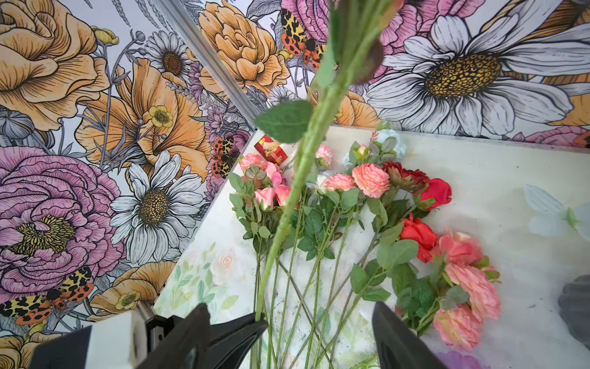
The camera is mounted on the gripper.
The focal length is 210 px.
Estimate the true distance between the spot at <355, 315> and the spot at <323, 313>. -> ~62 mm
Estimate the true distance between the spot at <173, 144> and the spot at <405, 251>. -> ~655 mm
Estimate the true distance between the spot at <379, 317> and the spot at <226, 279>. -> ~530 mm
From this vantage point, how far off is the spot at <405, 251>? -> 361 mm or so.
